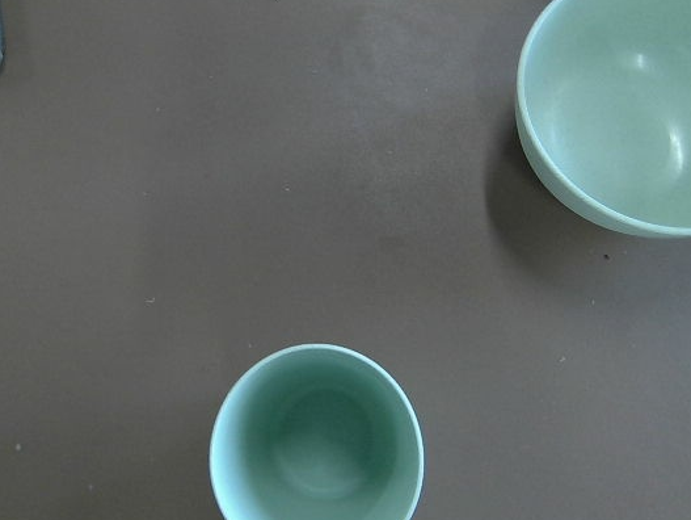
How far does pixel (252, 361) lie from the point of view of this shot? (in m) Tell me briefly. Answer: Along the camera's viewing axis, pixel (252, 361) is 0.306 m out.
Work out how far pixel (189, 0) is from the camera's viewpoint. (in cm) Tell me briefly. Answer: From the lens, pixel (189, 0) is about 35.1 cm away.
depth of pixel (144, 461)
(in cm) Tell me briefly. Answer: The range from the camera to pixel (144, 461) is 29.5 cm.
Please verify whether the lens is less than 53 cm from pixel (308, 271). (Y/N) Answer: Y.
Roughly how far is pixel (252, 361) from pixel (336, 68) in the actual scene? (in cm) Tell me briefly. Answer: Going straight from pixel (252, 361) to pixel (336, 68) covers 16.8 cm.
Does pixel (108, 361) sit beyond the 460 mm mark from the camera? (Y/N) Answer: N.
